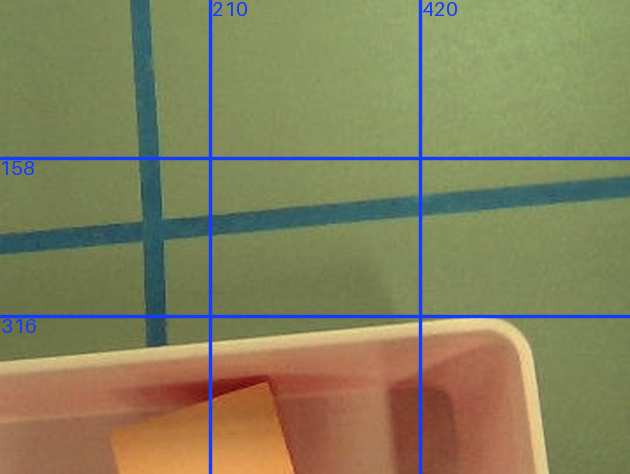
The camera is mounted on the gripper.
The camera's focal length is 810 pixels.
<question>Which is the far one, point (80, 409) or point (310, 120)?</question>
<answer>point (310, 120)</answer>
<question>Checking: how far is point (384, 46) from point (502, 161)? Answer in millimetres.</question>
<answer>79 mm</answer>
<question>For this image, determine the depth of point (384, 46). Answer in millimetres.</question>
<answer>404 mm</answer>
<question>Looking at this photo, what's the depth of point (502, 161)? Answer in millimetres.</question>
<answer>387 mm</answer>
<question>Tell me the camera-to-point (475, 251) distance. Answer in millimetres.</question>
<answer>376 mm</answer>
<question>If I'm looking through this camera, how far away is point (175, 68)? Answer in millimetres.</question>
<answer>403 mm</answer>
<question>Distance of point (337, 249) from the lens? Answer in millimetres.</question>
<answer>377 mm</answer>
